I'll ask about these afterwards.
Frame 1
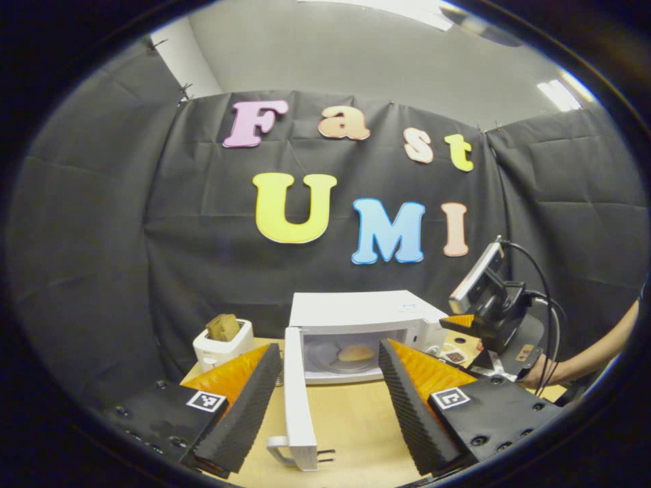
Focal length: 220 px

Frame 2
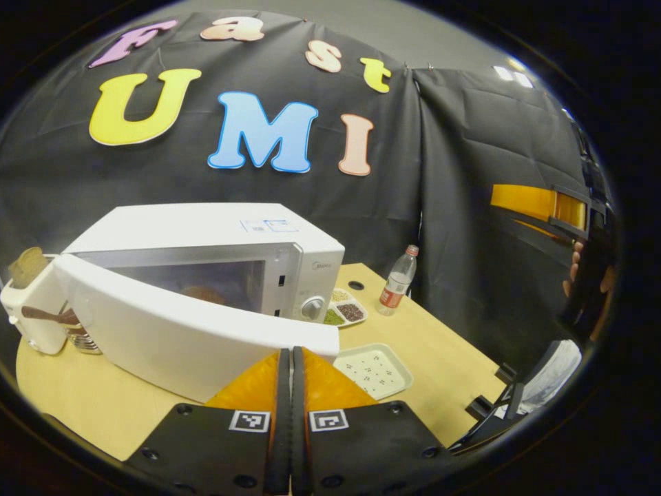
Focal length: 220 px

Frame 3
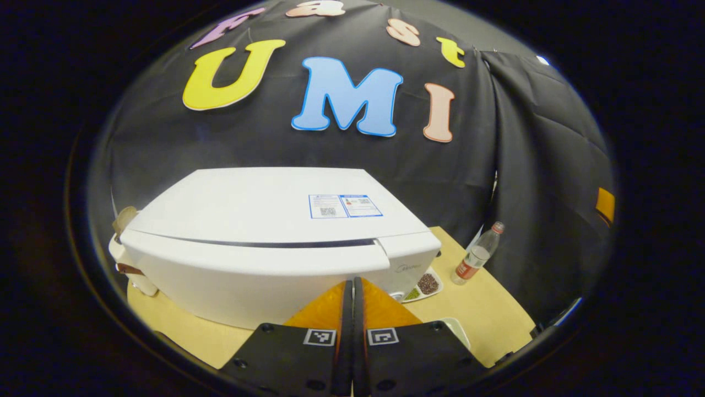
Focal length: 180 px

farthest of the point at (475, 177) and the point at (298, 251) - the point at (475, 177)
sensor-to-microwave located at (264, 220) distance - 170 mm
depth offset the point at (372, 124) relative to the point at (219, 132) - 149 mm
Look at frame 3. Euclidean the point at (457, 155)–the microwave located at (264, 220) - 780 mm
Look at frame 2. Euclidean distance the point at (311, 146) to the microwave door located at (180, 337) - 750 mm
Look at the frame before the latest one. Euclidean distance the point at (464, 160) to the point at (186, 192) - 1086 mm
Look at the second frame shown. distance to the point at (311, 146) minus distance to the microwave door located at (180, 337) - 568 mm
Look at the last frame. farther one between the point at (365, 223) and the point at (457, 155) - the point at (457, 155)
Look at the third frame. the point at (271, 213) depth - 184 mm
